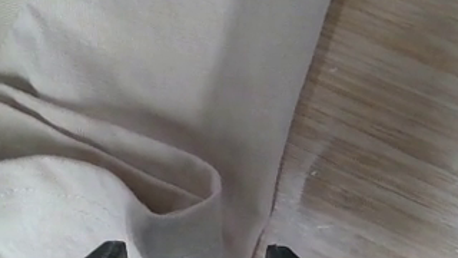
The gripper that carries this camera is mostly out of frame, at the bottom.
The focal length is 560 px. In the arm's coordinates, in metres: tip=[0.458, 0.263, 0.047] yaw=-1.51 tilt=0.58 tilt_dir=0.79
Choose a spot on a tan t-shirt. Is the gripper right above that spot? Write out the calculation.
Tan t-shirt: at (115, 16)
Where the gripper would land: (197, 249)
Gap right in the picture ~ -0.032 m
Gap up in the picture ~ 0.057 m
Picture right, in the arm's axes = (cos(yaw), sin(yaw)) = (cos(-1.51), sin(-1.51)) = (0.061, -0.998)
Picture up, in the arm's axes = (-sin(yaw), cos(yaw)) = (0.998, 0.061)
Move = gap right * picture right + gap up * picture up = -0.032 * (0.061, -0.998) + 0.057 * (0.998, 0.061) = (0.055, 0.035) m
New position = tip + move = (0.458, 0.263) + (0.055, 0.035) = (0.513, 0.298) m
Length of the move = sqrt(0.055**2 + 0.035**2) = 0.065 m
Lined up (within 0.02 m)? 0.065 >= 0.02, so no
